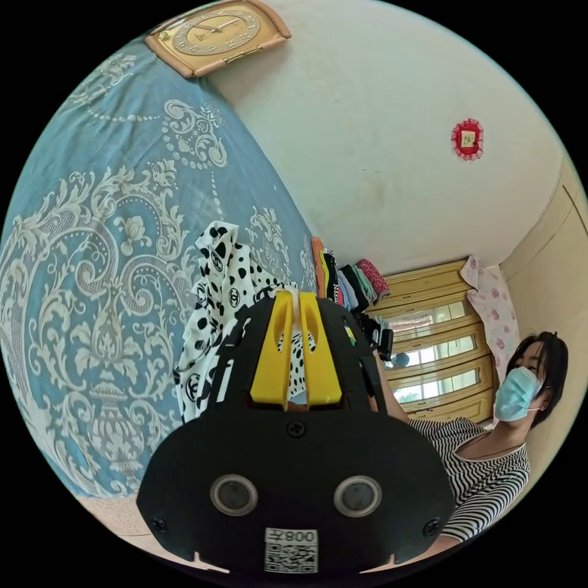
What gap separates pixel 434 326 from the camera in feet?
6.28

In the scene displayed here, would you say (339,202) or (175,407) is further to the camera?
(339,202)

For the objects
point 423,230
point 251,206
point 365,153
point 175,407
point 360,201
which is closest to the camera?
point 175,407

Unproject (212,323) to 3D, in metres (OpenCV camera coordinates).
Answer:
(-0.182, 0.053, 0.343)

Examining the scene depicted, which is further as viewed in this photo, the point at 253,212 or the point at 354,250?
the point at 354,250

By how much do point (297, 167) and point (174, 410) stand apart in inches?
49.01

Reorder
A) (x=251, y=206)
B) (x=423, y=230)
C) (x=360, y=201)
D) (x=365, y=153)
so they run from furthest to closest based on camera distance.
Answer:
(x=423, y=230), (x=360, y=201), (x=365, y=153), (x=251, y=206)

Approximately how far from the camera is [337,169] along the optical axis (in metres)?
0.92

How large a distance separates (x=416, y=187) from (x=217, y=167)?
139.9 centimetres

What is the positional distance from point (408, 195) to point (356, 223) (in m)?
0.54

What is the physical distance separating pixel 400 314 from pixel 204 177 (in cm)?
253.5

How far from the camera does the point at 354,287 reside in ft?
5.88

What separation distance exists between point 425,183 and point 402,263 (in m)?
1.36

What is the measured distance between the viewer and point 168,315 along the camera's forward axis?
0.26 meters

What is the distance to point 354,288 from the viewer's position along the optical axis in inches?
70.52

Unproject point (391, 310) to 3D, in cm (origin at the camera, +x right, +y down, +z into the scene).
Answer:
(133.7, 15.8, 222.5)

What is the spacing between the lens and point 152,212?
240 millimetres

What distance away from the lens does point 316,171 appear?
0.93 m

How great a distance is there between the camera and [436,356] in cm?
179.8

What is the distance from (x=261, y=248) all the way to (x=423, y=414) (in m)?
2.67

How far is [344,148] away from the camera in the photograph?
0.77 meters

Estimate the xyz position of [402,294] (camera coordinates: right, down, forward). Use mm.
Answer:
(1521, -69, 2214)
